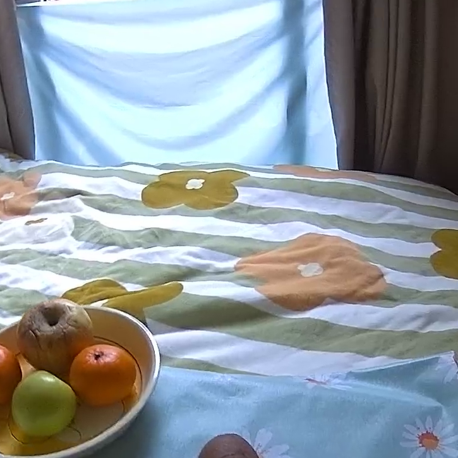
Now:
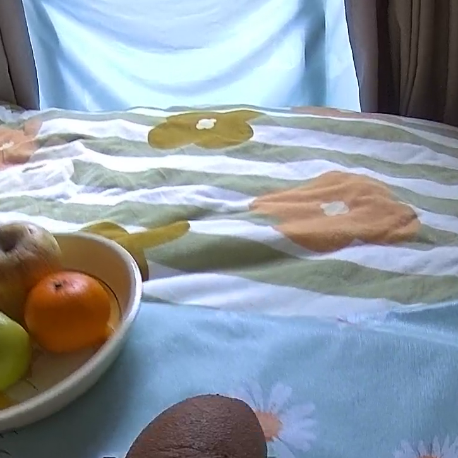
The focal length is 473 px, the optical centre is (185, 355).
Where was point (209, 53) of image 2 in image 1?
[197, 110]
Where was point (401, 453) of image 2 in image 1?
out of view
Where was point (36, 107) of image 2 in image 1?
[32, 156]
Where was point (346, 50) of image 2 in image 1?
[325, 108]
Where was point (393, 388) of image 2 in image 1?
[346, 432]
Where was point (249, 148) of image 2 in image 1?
[234, 209]
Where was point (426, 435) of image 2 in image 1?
out of view
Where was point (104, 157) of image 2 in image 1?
[102, 214]
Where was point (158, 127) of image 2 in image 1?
[151, 186]
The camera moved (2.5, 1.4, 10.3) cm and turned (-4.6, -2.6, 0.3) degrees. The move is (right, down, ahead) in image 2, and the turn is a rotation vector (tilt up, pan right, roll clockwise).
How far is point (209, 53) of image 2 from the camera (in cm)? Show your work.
In image 1: (197, 110)
Lens distortion: too large to triangulate
Estimated depth ≈ 129.2 cm
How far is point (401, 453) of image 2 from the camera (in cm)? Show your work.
In image 1: out of view, so can't triangulate
Estimated depth ≈ 23.3 cm
